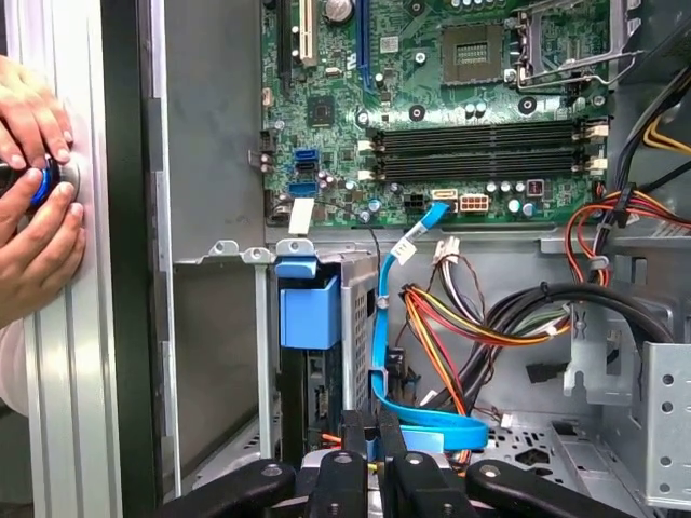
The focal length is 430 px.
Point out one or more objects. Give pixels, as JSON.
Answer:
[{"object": "blue data cable", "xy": [380, 324]}]

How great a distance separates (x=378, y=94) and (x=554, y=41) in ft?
0.40

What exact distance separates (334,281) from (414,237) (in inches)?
3.53

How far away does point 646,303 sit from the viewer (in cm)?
22.0

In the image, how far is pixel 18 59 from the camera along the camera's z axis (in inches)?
15.76

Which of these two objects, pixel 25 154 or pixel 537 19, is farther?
pixel 25 154

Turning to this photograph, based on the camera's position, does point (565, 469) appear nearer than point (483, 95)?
Yes

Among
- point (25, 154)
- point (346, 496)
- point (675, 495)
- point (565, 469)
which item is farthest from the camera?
point (25, 154)

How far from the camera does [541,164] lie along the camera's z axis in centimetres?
28.5

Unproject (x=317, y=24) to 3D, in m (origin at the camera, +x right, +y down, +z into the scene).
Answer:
(-0.021, -0.181, 0.319)

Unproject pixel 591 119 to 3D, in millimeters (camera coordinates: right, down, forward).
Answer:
(159, -94, 274)

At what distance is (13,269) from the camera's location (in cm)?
36.3

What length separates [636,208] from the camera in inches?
9.64

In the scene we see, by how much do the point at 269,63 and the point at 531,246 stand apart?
0.24 metres

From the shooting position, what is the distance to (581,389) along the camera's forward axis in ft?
0.84

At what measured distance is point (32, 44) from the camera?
39.7 cm

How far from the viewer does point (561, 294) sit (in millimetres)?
252

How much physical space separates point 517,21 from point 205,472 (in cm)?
34.0
